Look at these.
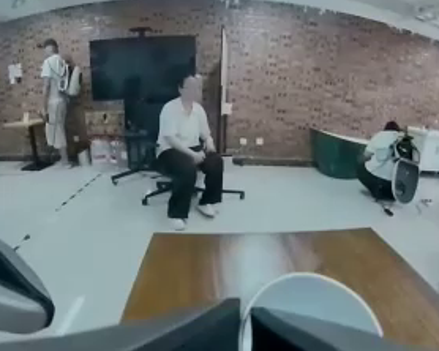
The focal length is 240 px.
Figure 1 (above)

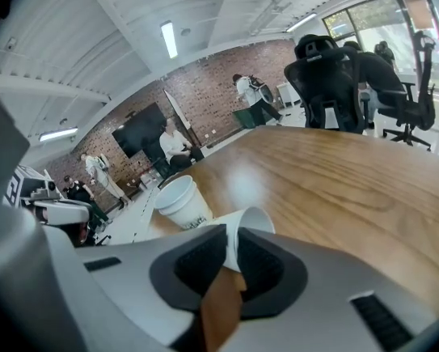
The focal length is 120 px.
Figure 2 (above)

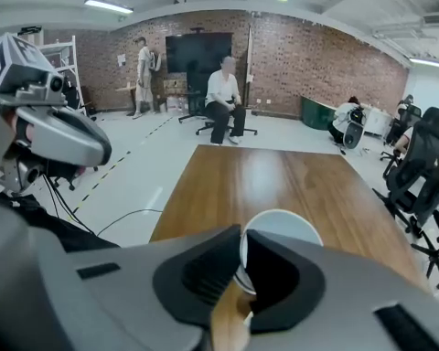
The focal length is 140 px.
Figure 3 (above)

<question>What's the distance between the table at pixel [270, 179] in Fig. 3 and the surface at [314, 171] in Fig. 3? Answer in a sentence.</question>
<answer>A string stretched from the table at pixel [270, 179] in Fig. 3 to the surface at [314, 171] in Fig. 3 would measure 0.16 m.</answer>
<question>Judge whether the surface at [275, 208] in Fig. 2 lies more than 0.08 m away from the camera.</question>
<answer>Yes</answer>
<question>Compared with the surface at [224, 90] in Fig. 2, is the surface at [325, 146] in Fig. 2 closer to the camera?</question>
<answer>Yes</answer>
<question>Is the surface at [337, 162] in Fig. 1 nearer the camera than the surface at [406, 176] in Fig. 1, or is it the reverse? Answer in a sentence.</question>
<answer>Of the surface at [337, 162] in Fig. 1 and the surface at [406, 176] in Fig. 1, the one in front from the camera's view is the surface at [406, 176] in Fig. 1.</answer>
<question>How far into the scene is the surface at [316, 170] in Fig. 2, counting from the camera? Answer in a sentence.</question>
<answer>The surface at [316, 170] in Fig. 2 appears at a camera distance of 0.19 m.</answer>
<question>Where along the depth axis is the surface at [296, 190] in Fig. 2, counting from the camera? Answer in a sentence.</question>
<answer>The distance between the camera and the surface at [296, 190] in Fig. 2 comes out to 0.19 m.</answer>
